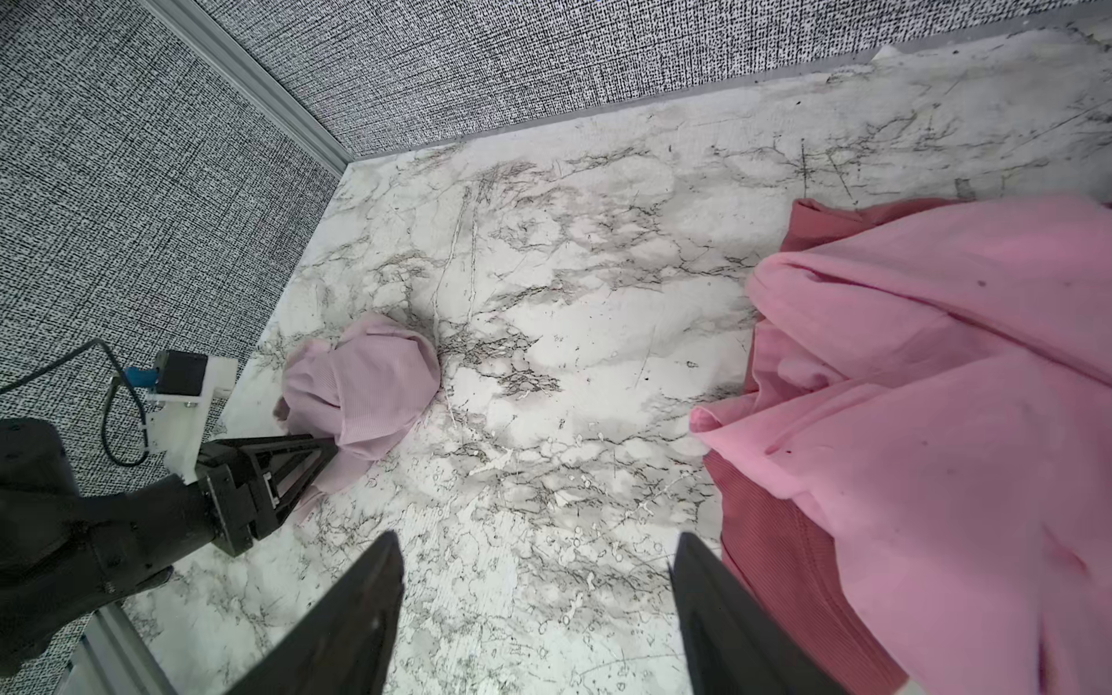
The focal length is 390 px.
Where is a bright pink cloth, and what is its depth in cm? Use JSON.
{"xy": [924, 421], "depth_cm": 15.4}
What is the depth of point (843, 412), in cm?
17.3
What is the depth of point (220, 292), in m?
0.636
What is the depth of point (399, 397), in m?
0.383
